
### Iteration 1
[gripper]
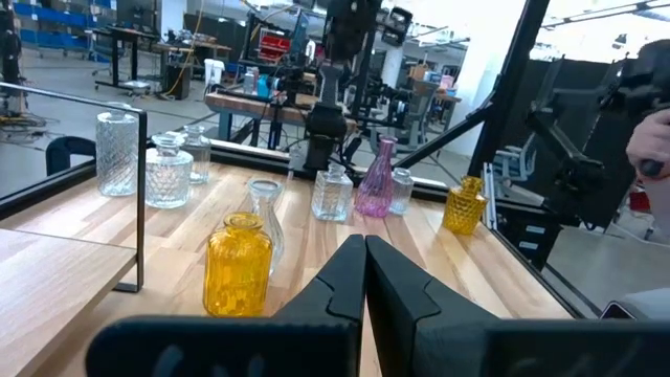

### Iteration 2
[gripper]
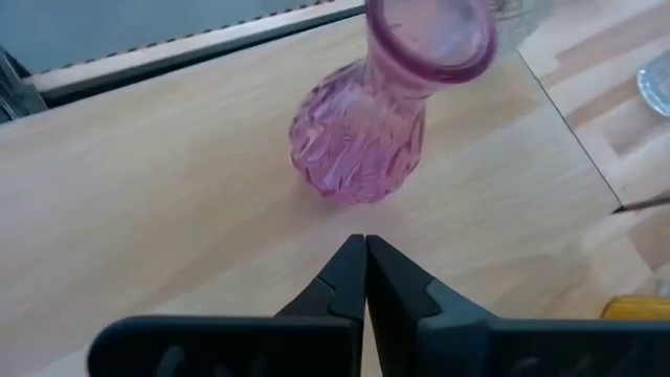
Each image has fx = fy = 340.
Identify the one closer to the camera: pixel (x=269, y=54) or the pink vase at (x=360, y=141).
the pink vase at (x=360, y=141)
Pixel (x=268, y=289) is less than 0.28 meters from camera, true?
yes
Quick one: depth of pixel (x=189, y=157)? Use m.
0.17 meters
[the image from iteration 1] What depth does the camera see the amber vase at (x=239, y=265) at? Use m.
0.30 meters
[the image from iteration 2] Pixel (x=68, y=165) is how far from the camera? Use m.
0.16 meters
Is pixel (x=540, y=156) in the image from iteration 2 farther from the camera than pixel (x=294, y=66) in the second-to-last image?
no
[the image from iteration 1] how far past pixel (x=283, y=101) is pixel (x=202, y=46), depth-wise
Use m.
2.53 meters
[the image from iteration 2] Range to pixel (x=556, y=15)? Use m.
0.34 meters
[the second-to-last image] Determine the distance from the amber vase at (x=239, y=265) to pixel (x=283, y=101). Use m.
1.54 meters
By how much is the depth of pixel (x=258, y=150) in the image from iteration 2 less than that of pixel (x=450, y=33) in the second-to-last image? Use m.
3.92 meters
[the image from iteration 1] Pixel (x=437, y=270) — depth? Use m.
0.49 meters
